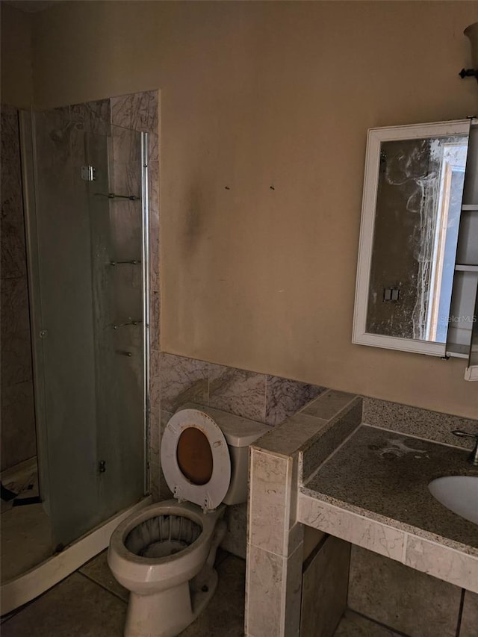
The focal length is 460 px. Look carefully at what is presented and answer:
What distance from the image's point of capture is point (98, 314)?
2.18 metres

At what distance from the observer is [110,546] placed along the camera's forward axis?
171cm

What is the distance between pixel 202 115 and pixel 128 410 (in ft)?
4.67

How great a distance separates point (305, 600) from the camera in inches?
55.7

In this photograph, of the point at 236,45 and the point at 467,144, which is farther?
the point at 236,45

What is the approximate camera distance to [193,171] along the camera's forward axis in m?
2.02

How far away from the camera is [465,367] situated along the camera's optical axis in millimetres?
1512

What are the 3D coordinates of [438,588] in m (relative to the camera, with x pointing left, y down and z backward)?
(-0.69, 0.94, -1.61)

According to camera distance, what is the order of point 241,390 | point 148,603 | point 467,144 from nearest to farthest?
point 467,144 < point 148,603 < point 241,390

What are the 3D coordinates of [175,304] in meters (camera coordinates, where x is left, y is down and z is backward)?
(0.30, -0.07, -2.19)

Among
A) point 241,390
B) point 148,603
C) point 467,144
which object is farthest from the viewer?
point 241,390

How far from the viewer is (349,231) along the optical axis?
1.66m

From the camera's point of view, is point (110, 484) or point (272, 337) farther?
point (110, 484)

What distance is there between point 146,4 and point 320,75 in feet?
3.13

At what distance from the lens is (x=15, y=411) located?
2590 mm

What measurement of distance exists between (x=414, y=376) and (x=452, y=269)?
0.38 meters

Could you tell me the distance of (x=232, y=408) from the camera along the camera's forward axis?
80.8 inches

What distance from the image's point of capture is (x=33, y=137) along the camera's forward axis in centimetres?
180

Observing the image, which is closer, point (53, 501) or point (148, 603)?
point (148, 603)

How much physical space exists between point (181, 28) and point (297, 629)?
227cm

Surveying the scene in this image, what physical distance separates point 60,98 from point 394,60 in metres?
1.75

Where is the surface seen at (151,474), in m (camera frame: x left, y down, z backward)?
(0.45, 0.81, -2.40)

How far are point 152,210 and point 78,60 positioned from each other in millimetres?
886
